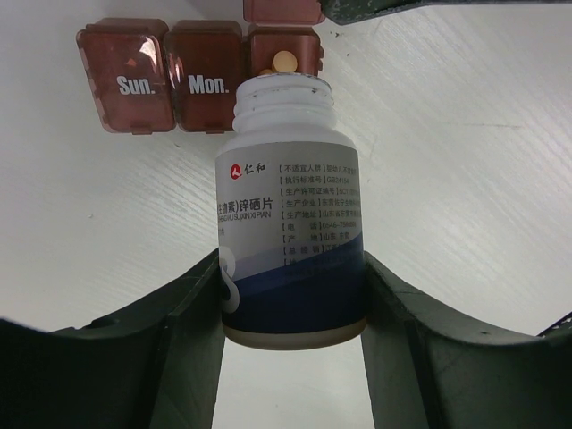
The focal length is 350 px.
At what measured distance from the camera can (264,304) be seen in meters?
0.099

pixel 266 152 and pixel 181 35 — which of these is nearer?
pixel 266 152

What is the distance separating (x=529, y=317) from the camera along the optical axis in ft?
0.855

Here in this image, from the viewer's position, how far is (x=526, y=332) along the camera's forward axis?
0.269m

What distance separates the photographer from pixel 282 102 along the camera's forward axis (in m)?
0.107

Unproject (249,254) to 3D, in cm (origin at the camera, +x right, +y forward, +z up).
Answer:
(-1.2, 10.2, -1.1)

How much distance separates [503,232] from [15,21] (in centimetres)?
26.6

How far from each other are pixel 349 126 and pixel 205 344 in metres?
0.118

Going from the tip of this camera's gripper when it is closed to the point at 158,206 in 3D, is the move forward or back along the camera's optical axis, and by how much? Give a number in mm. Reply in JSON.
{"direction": "forward", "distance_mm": 31}

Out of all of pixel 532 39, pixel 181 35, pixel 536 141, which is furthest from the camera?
pixel 536 141

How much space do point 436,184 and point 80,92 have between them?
17.9cm

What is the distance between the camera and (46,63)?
142 millimetres

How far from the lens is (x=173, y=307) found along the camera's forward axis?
0.283 ft

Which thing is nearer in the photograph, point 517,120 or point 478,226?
point 517,120

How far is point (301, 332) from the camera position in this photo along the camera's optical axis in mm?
98

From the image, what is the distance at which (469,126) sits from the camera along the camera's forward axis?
0.176 metres

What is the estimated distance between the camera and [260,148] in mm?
101

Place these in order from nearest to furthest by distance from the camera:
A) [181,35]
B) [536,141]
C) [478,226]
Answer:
[181,35] → [536,141] → [478,226]

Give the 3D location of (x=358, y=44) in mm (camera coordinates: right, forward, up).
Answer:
(30, 151, 74)

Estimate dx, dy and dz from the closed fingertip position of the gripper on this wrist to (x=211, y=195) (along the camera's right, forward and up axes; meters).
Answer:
(-0.042, 0.031, 0.029)

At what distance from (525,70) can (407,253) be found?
11.2 centimetres

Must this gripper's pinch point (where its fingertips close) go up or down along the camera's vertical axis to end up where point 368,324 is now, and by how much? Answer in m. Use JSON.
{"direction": "down", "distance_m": 0.018}

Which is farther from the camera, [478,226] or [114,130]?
[478,226]

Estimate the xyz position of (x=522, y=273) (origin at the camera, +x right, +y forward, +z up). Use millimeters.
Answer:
(157, 235, -39)

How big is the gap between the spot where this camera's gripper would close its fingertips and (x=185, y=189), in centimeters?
6.9

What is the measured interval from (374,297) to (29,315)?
0.209m

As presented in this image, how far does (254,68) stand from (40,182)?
119 mm
